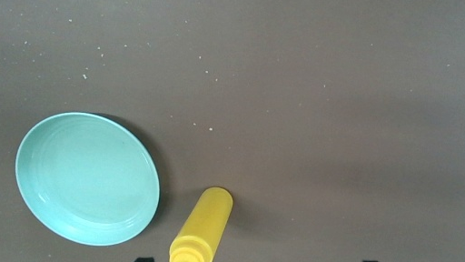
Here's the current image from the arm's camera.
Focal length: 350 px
(1) Width of the mint-green plate please.
Solution: 0.199 metres.
(2) How far is the mint-green plate from where the picture was taken?
Solution: 0.503 metres.
(3) How far from the yellow squeeze bottle at 192,249 is the mint-green plate at 87,178?
Solution: 0.239 metres.
